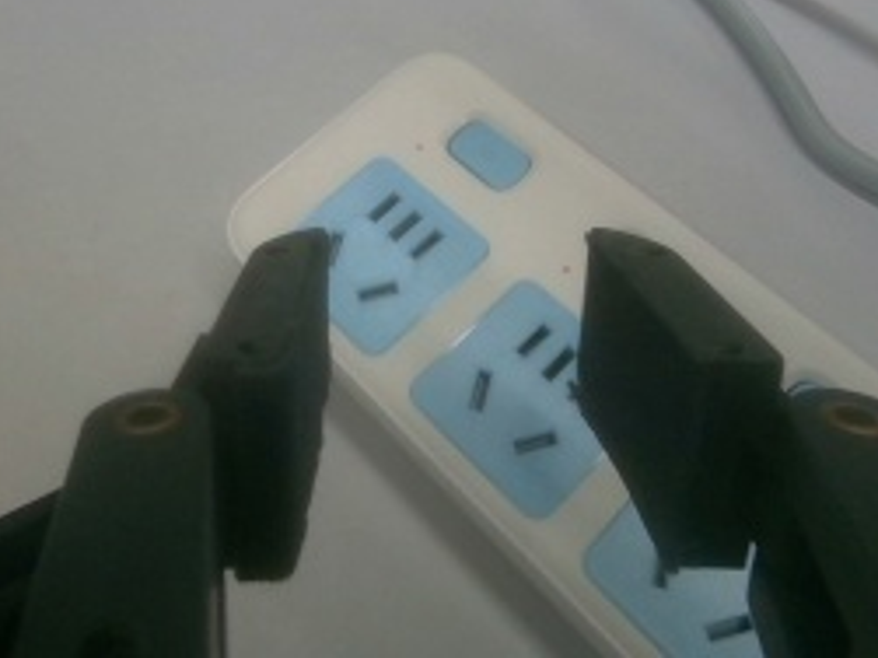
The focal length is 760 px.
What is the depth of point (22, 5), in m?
0.236
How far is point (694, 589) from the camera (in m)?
0.125
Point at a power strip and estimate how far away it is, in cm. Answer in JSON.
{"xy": [456, 194], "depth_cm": 16.2}
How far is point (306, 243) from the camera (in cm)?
9.7
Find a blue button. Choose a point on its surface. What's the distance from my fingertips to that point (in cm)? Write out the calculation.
Where the fingertips would meet: at (450, 282), depth ≈ 11.2 cm
Blue button: at (480, 145), depth ≈ 16.7 cm
Forward = object depth - fingertip depth = 16.7 - 11.2 = 5.5 cm
Right of the fingertips ≈ 1.1 cm
Down from the fingertips ≈ -2.7 cm
Distance = √(forward² + right² + down²) = √(5.5² + 1.1² + (-2.7)²) = 6.2 cm
